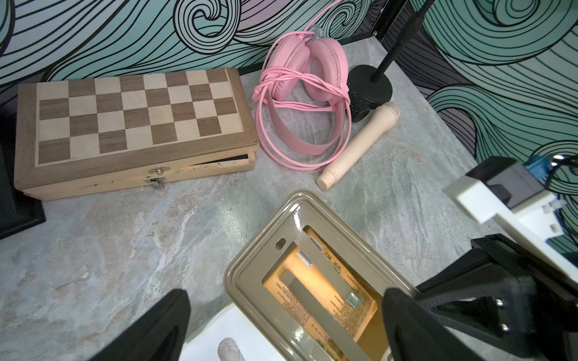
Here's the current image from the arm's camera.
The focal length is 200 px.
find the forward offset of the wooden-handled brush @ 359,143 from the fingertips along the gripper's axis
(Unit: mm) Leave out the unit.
297

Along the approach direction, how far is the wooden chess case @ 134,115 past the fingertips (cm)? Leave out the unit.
22.9

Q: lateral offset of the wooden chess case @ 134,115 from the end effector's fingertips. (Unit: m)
left by 0.209

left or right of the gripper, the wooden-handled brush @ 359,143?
right

